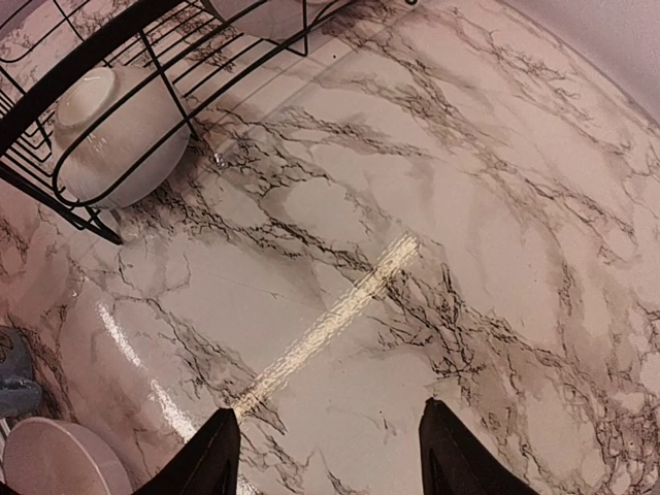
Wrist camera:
- Depth estimate for the point at <125, 194>, please. I need it in inches. Roughly is fine. Number only.
= 9
- Can you tell me which is farther away, the point at <385, 31> or the point at <341, 156>?
= point at <385, 31>
- Ranking the point at <571, 436> and the point at <87, 374> by distance from the camera, which comes out farther?
= point at <87, 374>
- The point at <139, 384> closer than the point at <374, 47>? True or false?
= True.
- Based on this photo, what's the distance between the point at <139, 384> and the point at <385, 31>, in inches? Roughly is fine. Number only.
= 15
